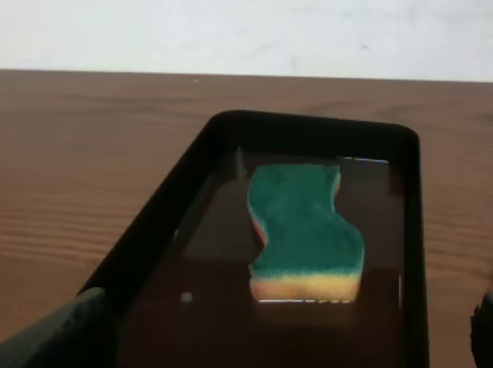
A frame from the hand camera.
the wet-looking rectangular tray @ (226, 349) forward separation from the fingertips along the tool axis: 5 inches
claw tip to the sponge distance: 8 inches
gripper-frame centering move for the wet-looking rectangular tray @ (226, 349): Left 2 inches / down 6 inches
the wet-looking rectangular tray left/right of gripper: Left
